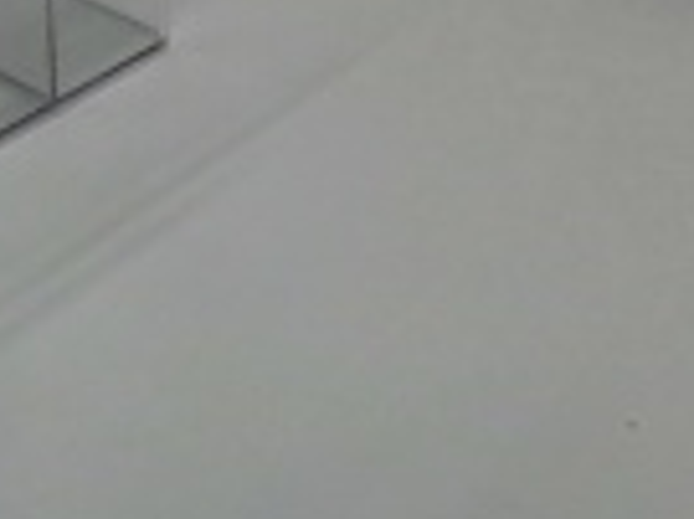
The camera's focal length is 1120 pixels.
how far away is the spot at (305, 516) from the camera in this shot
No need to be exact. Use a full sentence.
In this image, the depth of the spot at (305, 516) is roughly 7 in.
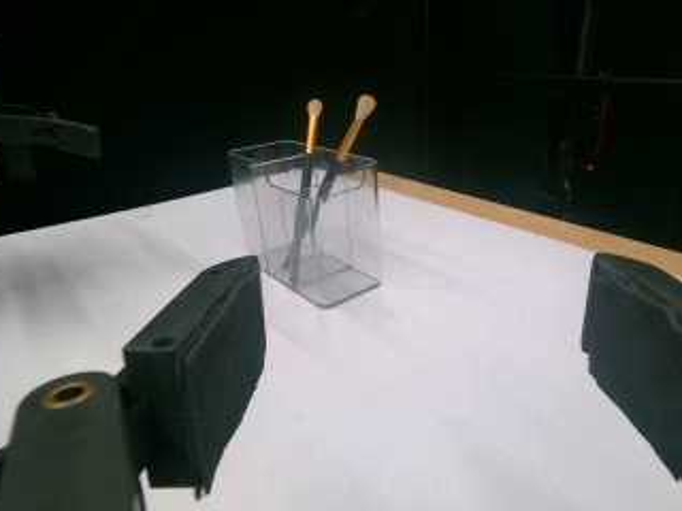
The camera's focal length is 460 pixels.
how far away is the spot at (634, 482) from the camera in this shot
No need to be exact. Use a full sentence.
In this image, the depth of the spot at (634, 482) is roughly 8 in.
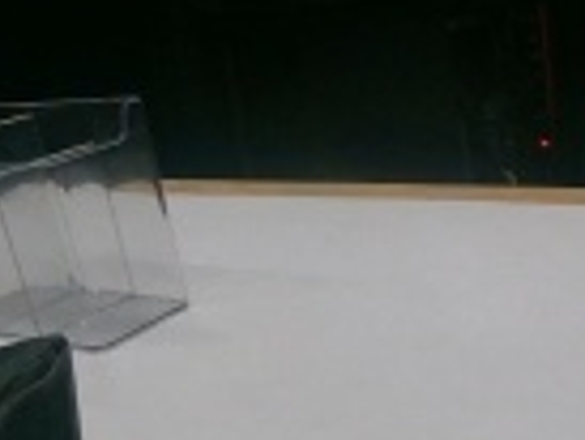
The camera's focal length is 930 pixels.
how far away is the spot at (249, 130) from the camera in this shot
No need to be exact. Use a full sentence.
In this image, the depth of the spot at (249, 130) is roughly 71 in.
